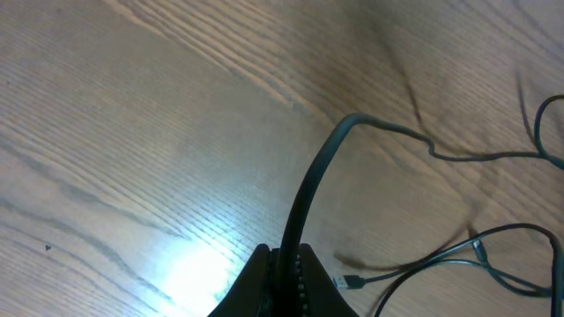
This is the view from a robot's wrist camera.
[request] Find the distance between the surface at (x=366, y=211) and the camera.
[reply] The camera is separated from the surface at (x=366, y=211) by 31.9 cm.
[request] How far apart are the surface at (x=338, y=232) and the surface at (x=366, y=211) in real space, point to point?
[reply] The real-world distance between the surface at (x=338, y=232) and the surface at (x=366, y=211) is approximately 3.9 cm.
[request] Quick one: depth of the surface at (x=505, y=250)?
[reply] The surface at (x=505, y=250) has a depth from the camera of 32.2 cm.
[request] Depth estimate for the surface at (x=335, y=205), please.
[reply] The distance from the camera to the surface at (x=335, y=205) is 31.9 cm.
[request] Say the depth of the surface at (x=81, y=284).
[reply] The image puts the surface at (x=81, y=284) at a depth of 31.1 cm.
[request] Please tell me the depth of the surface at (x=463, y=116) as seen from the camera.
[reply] The depth at the surface at (x=463, y=116) is 32.4 cm.
